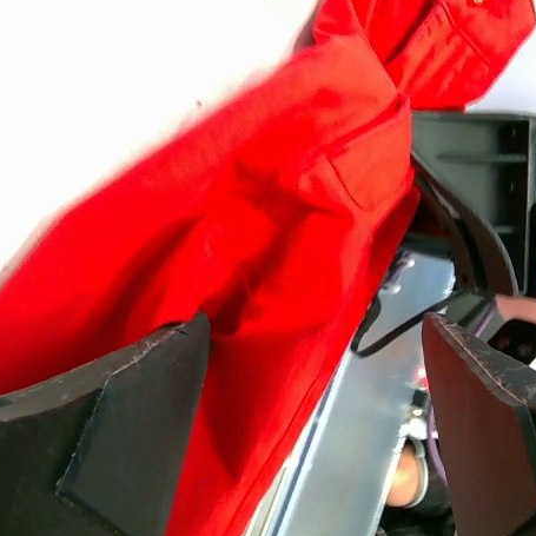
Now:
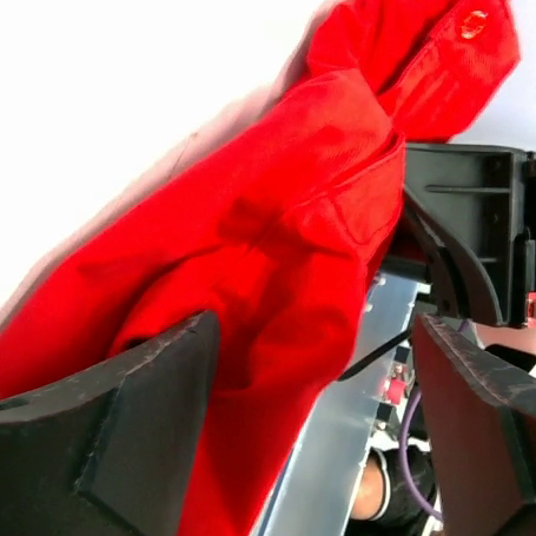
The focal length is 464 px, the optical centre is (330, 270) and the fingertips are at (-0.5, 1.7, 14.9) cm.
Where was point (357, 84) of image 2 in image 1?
[357, 49]
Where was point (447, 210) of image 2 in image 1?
[460, 179]
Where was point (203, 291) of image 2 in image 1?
[205, 255]
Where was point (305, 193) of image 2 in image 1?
[303, 156]
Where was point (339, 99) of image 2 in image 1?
[336, 62]
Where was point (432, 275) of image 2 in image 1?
[452, 250]
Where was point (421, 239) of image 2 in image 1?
[436, 212]
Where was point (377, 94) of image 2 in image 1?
[385, 63]
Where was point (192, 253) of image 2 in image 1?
[192, 217]
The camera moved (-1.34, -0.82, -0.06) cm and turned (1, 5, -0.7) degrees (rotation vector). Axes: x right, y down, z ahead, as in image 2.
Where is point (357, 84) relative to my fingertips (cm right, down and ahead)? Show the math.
Match in image 1: (357, 49)
Lens distortion: small
Without the rotation = (357, 49) rotated by (-1, -5, 0.7) degrees = (319, 59)
Shift in x = 319 - 357 = -38 px
Pixels from centre = 319 - 330 = -11 px
Depth = (focal length * move right - pixels from centre * move ahead) / shift = (464 * (-1.34) - (-11) * (-0.06)) / (-38) = (-621.76 - 0.66) / (-38) = -622.42 / (-38) = 16.4 cm
Right of the camera = (x - centre x) * depth / focal length = (357 - 330) * 16.4 / 464 = 1.0 cm
Down from the camera = (y - centre y) * depth / focal length = (84 - 270) * 16.4 / 464 = -6.6 cm
From the fingertips = (right, down, depth) - fingertips = (1.0, -6.6, 16.4) - (-0.5, 1.7, 14.9) = (1.5, -8.3, 1.5) cm
Would closing now pinch that exact spot? no
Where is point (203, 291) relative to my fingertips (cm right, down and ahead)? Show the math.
Match in image 1: (205, 255)
Lens distortion: small
Without the rotation = (205, 255) rotated by (-1, -5, 0.7) degrees = (161, 261)
Shift in x = 161 - 203 = -42 px
Pixels from centre = 161 - 330 = -169 px
Depth = (focal length * move right - pixels from centre * move ahead) / shift = (464 * (-1.34) - (-169) * (-0.06)) / (-42) = (-621.76 - 10.14) / (-42) = -631.9 / (-42) = 15.0 cm
Right of the camera = (x - centre x) * depth / focal length = (203 - 330) * 15.0 / 464 = -4.1 cm
Down from the camera = (y - centre y) * depth / focal length = (291 - 270) * 15.0 / 464 = 0.7 cm
From the fingertips = (right, down, depth) - fingertips = (-4.1, 0.7, 15.0) - (-0.5, 1.7, 14.9) = (-3.6, -1.0, 0.1) cm
Would closing now pinch that exact spot? maybe
